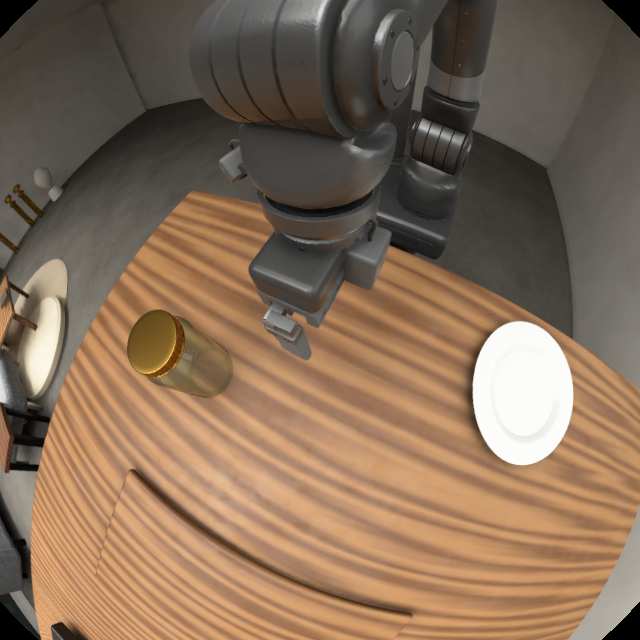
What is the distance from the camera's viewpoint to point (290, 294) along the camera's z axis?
5.61 inches

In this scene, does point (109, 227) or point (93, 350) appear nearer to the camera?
point (93, 350)

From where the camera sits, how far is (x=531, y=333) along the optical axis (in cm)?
34.0

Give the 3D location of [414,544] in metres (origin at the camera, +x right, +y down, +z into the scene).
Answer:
(0.135, 0.320, 0.249)

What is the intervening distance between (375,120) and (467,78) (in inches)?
15.77

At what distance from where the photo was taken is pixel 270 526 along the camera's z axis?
0.275 metres

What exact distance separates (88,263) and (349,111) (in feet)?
9.285

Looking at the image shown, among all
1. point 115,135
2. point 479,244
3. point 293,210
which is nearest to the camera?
point 293,210

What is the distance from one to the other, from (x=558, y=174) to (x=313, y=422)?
351.3 cm

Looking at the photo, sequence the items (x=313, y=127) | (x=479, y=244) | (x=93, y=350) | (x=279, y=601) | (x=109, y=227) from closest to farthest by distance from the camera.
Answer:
(x=313, y=127)
(x=279, y=601)
(x=93, y=350)
(x=479, y=244)
(x=109, y=227)

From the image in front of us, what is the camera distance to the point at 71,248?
6.146 feet

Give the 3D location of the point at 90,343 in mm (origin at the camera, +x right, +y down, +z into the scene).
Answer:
(-500, 51, 401)

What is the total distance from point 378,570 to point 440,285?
465mm

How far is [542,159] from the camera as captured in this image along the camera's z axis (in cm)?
193.5

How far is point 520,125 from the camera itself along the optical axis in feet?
5.816

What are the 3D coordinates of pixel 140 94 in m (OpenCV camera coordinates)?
(-4.284, -5.382, 3.313)

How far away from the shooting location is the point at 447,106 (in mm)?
295

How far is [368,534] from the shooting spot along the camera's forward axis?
0.864 feet

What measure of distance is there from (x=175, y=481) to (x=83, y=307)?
2.194 meters

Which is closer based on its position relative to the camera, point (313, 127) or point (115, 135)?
point (313, 127)

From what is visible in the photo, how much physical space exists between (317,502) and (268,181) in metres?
0.362

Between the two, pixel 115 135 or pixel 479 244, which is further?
pixel 115 135

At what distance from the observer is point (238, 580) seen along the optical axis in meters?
0.221
